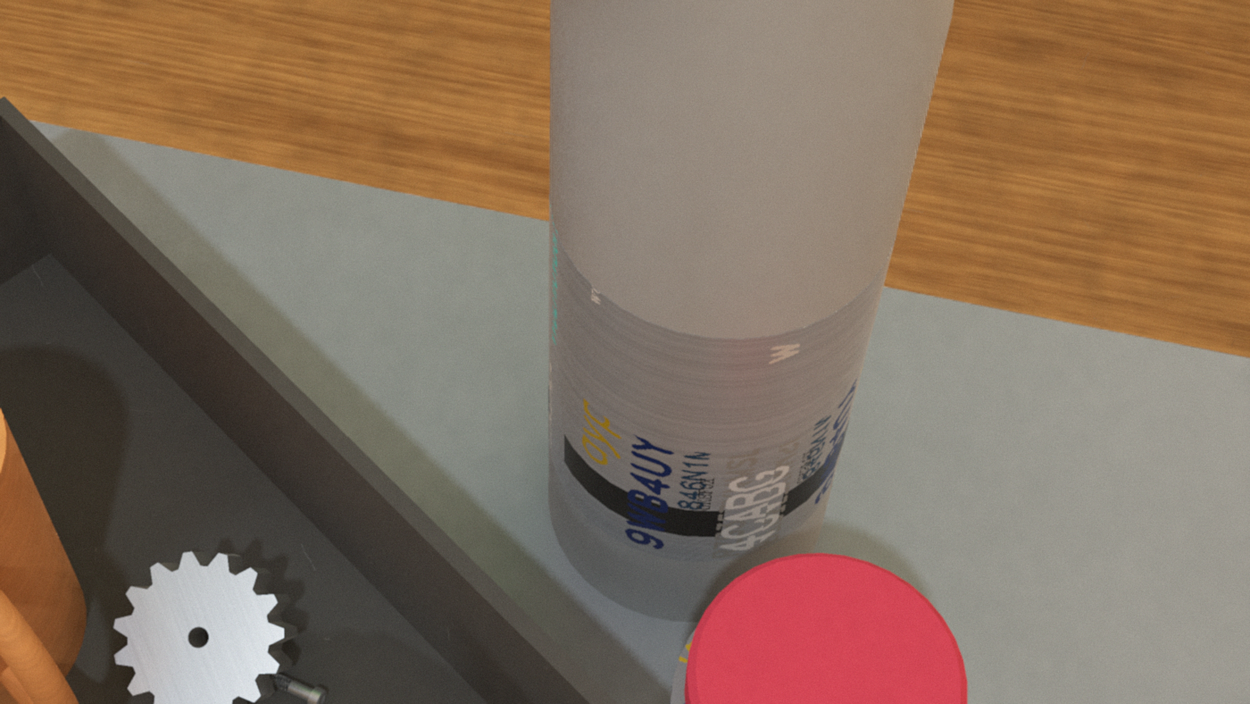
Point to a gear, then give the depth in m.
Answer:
[183, 624], 0.536 m

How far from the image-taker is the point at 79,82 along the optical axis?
1.81 metres

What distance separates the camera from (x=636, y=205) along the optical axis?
1.377 feet

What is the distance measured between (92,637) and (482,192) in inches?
47.54

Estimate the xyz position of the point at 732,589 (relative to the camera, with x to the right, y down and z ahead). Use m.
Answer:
(0.027, 0.060, 0.480)

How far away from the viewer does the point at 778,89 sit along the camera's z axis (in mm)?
383

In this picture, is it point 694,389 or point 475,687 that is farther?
point 475,687

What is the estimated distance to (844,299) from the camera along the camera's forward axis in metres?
0.45

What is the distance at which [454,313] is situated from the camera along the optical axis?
640 mm

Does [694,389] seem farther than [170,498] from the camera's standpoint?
No

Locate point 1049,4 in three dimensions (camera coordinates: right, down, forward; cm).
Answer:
(42.9, -35.2, 191.1)

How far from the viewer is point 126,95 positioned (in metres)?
1.80

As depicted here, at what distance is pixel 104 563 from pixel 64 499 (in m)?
0.03

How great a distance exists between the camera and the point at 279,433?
0.56m

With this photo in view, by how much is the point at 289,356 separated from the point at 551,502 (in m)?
0.11

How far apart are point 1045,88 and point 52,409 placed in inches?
55.18

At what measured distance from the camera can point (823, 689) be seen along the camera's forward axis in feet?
1.53
